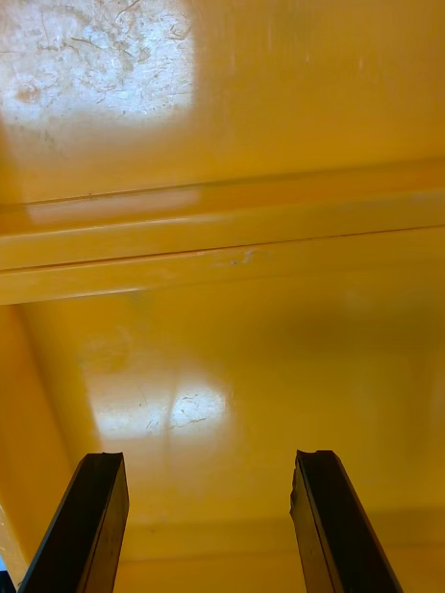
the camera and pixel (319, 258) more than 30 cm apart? no
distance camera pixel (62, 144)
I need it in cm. 20.1 cm
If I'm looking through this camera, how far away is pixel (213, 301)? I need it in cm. 23.7 cm
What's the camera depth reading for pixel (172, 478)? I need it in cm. 29.5 cm
